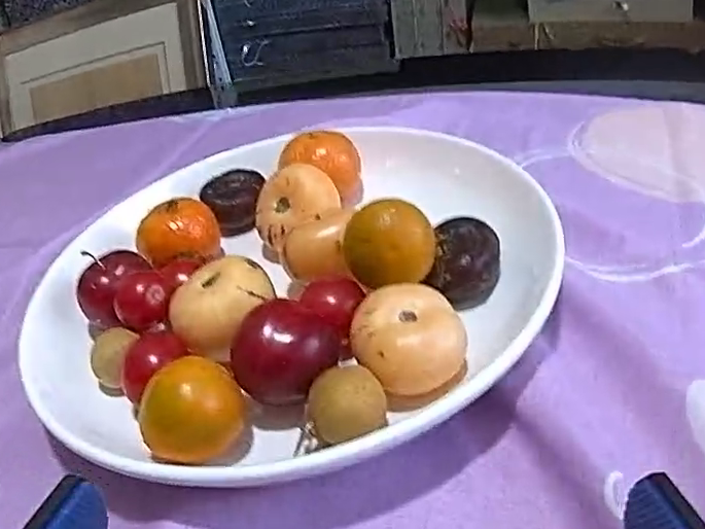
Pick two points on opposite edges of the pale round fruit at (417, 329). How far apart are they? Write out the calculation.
Actual span ~ 3.8 cm
Edges: (372, 372), (447, 302)
Span in pixels = sqrt((447 - 372)**2 + (372 - 302)**2) = 103 px
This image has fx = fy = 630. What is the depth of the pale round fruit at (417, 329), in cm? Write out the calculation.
Depth = focal length * actual span / span in pixels = 630 * 3.8 / 103 = 23.2 cm
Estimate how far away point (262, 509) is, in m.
0.218
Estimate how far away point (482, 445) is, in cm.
22.4
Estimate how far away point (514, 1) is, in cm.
124.2
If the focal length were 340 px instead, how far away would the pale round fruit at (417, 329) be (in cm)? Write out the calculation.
Depth = focal length * actual span / span in pixels = 340 * 3.8 / 103 = 12.5 cm
